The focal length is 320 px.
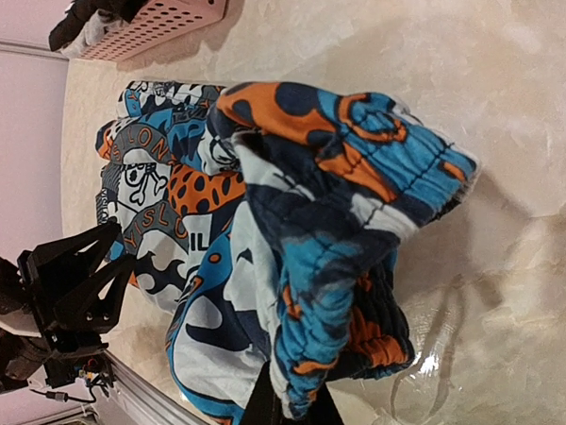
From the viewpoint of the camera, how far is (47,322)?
0.636 feet

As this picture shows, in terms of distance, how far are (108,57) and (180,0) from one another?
0.24 m

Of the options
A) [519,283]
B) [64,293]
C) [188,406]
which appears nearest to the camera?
[519,283]

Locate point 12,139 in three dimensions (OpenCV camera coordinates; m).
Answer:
(-0.695, -0.185, 0.609)

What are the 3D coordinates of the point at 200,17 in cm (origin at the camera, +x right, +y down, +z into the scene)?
(-8.4, -19.6, 27.8)

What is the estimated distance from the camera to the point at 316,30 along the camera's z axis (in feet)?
0.73

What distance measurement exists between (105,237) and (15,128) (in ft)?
2.31

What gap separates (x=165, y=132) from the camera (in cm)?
27.2

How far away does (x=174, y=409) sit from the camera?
387mm

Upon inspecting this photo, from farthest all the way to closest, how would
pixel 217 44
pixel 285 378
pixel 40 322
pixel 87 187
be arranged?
pixel 87 187, pixel 217 44, pixel 40 322, pixel 285 378

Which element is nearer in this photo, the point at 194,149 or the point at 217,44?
the point at 194,149

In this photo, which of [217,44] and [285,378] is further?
[217,44]

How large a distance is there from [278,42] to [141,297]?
36.3 centimetres

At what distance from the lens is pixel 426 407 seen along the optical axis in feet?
0.59

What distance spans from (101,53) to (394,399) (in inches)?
20.91

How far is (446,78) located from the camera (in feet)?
0.55

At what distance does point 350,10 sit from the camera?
20.3cm

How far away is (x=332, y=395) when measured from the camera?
0.752 ft

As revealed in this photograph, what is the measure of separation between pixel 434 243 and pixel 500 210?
0.05m

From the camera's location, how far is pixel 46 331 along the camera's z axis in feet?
0.64

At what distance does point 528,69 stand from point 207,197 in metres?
0.24

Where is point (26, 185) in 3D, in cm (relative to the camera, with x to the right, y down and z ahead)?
(-66.0, -6.7, 64.6)

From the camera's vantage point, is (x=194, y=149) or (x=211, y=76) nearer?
(x=194, y=149)
